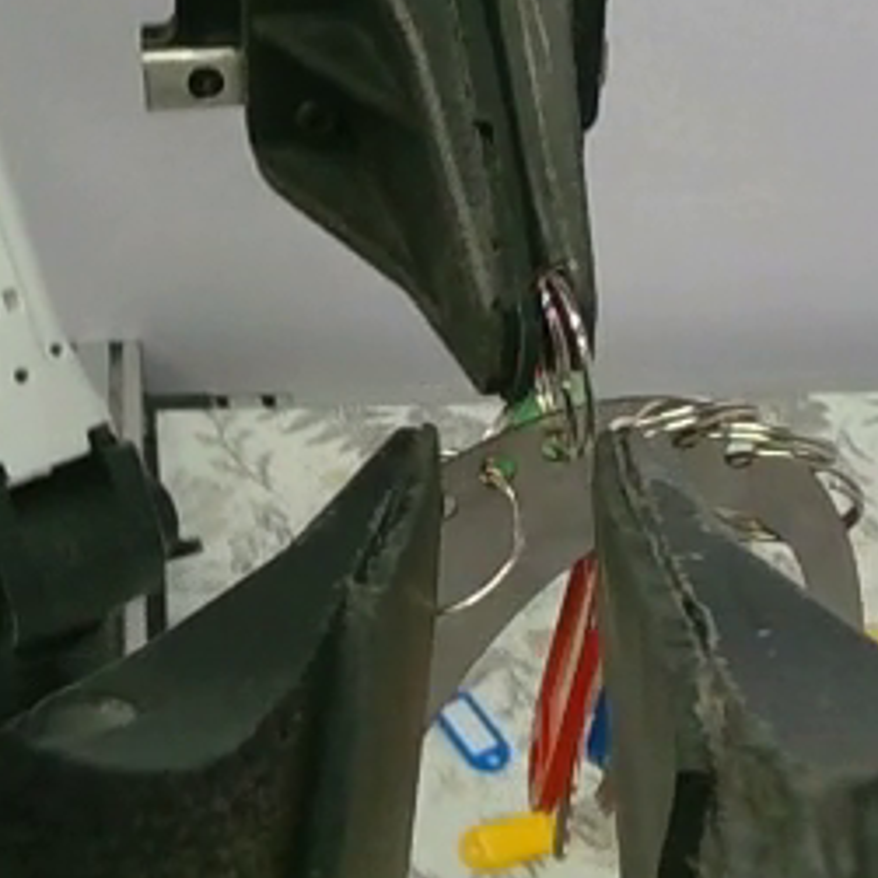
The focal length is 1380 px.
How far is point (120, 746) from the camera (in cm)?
4.0
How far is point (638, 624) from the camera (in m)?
0.096
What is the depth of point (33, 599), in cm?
52.3
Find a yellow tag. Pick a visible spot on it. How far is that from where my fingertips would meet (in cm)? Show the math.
Where the fingertips would meet: at (520, 453), depth ≈ 14.9 cm
Yellow tag: at (508, 841), depth ≈ 59.1 cm
Ahead = object depth - fingertip depth = 59.1 - 14.9 = 44.2 cm
Right of the fingertips ≈ -0.7 cm
Down from the fingertips ≈ 22.4 cm
Total distance = √(ahead² + right² + down²) = √(44.2² + (-0.7)² + 22.4²) = 49.6 cm
